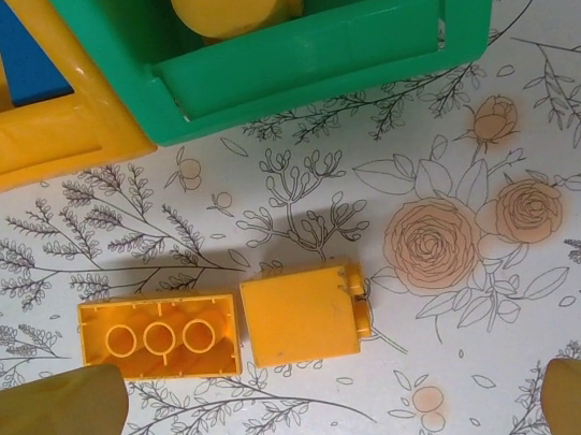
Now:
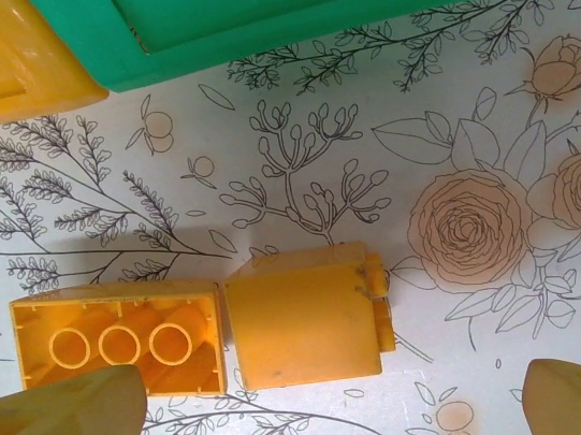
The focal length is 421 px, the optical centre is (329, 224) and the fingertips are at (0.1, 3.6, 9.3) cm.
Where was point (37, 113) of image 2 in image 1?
[102, 163]
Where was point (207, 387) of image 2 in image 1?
[227, 369]
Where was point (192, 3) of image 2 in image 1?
[221, 87]
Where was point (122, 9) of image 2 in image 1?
[173, 93]
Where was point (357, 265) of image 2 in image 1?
[339, 269]
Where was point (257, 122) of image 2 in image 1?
[265, 165]
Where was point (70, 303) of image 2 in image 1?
[123, 304]
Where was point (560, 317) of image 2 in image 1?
[508, 314]
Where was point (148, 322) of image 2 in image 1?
[182, 319]
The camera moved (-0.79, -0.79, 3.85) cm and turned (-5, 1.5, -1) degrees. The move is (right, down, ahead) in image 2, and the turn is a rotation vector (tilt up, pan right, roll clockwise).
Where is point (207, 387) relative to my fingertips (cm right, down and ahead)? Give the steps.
Match in image 1: (227, 369)
Lens distortion: small
With the camera's turn undone = (227, 369) rotated by (5, -1.5, 1) degrees = (216, 328)
Disparity in y = 328 - 387 = -59 px
Pixels from centre = 328 - 224 = 104 px
Depth = (focal length * move down - pixels from centre * move ahead) / disparity = (421 * (-0.79) - 104 * 3.85) / (-59) = (-332.59 - 400.4) / (-59) = -732.99 / (-59) = 12.4 cm
Right of the camera = (x - centre x) * depth / focal length = (207 - 329) * 12.4 / 421 = -3.6 cm
Down from the camera = (y - centre y) * depth / focal length = (387 - 224) * 12.4 / 421 = 4.8 cm
From the fingertips = (right, down, depth) - fingertips = (-3.6, 4.8, 12.4) - (0.1, 3.6, 9.3) = (-3.7, 1.2, 3.1) cm
Would the fingertips close on that exact spot? no
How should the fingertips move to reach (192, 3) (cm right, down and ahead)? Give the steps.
Match in image 1: (221, 87)
Lens distortion: small
With the camera's turn undone = (221, 87) rotated by (5, -1.5, 1) degrees = (208, 42)
Disparity in y = 42 - 3 = 39 px
Pixels from centre = 42 - 224 = -182 px
Depth = (focal length * move down - pixels from centre * move ahead) / disparity = (421 * (-0.79) - (-182) * 3.85) / 39 = (-332.59 - (-700.7)) / 39 = 368.11 / 39 = 9.4 cm
Right of the camera = (x - centre x) * depth / focal length = (192 - 329) * 9.4 / 421 = -3.1 cm
Down from the camera = (y - centre y) * depth / focal length = (3 - 224) * 9.4 / 421 = -4.9 cm
From the fingertips = (right, down, depth) - fingertips = (-3.1, -4.9, 9.4) - (0.1, 3.6, 9.3) = (-3.2, -8.5, 0.1) cm
Would the fingertips close on that exact spot? no
